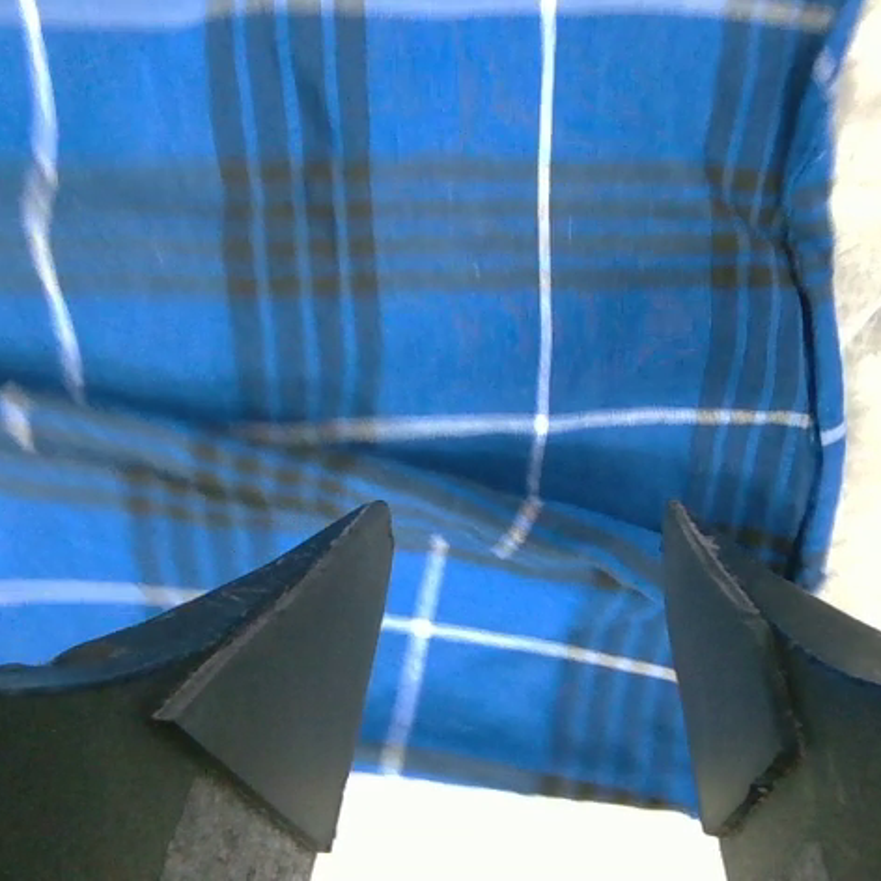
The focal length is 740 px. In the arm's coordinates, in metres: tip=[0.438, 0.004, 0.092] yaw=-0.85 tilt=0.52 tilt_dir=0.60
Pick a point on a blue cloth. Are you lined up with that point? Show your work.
Blue cloth: pixel (499, 303)
Where the gripper would land: (519, 426)
Error right in the picture ≈ -0.004 m
Error up in the picture ≈ 0.033 m
Picture right, in the arm's axes = (cos(yaw), sin(yaw)) = (cos(-0.85), sin(-0.85)) = (0.660, -0.751)
Picture up, in the arm's axes = (-sin(yaw), cos(yaw)) = (0.751, 0.660)
Move = error right * picture right + error up * picture up = -0.004 * (0.660, -0.751) + 0.033 * (0.751, 0.660) = (0.022, 0.025) m
Target = tip + move = (0.438, 0.004) + (0.022, 0.025) = (0.460, 0.029) m
Distance to move = sqrt(0.022^2 + 0.025^2) = 0.033 m
Lined up (within 0.02 m)? 0.033 >= 0.02, so no
